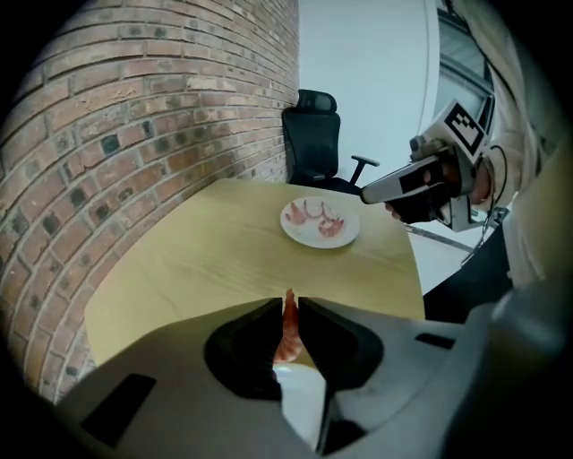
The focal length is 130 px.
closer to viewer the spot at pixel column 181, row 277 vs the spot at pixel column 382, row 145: The spot at pixel column 181, row 277
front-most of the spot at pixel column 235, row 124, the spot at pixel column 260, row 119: The spot at pixel column 235, row 124
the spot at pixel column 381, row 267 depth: 18.3 cm
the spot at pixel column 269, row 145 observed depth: 74.2 cm
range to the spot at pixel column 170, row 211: 33.3 cm
